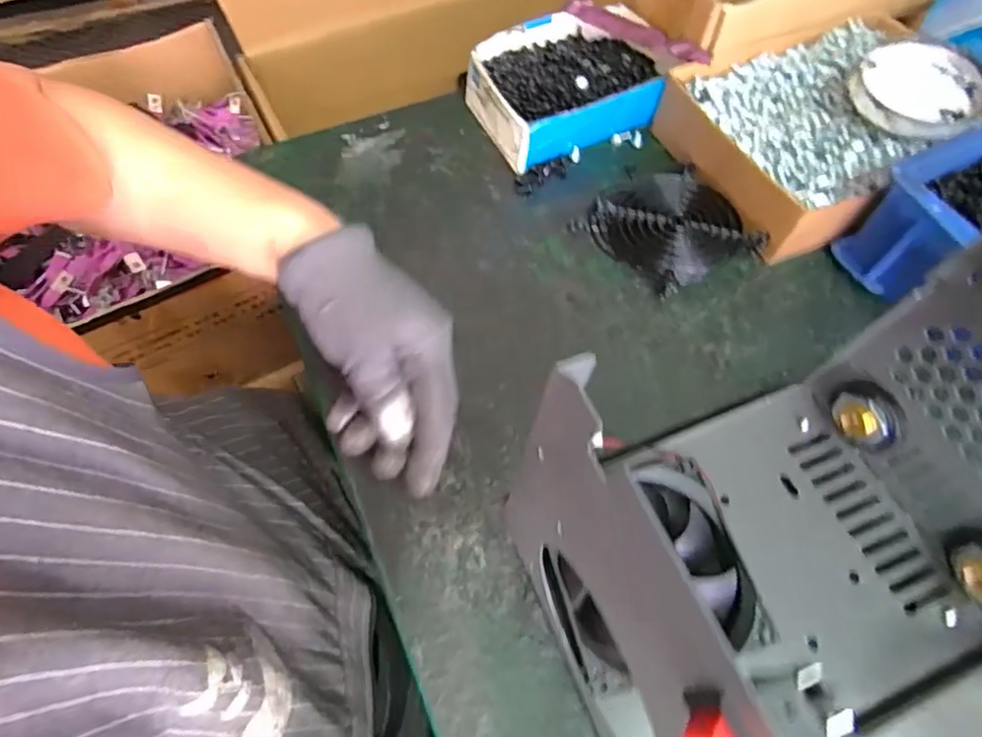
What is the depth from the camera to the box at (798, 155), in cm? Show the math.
Edge pixels: (659, 105), (903, 35)
True span across the line of sight ≈ 19.9 cm
Apparent span = √((903 − 659)² + (105 − 35)²) = 254 px
Focal length ≈ 590 px
Depth = focal length × true span / apparent span = 590 × 19.9 / 254 = 46.2 cm
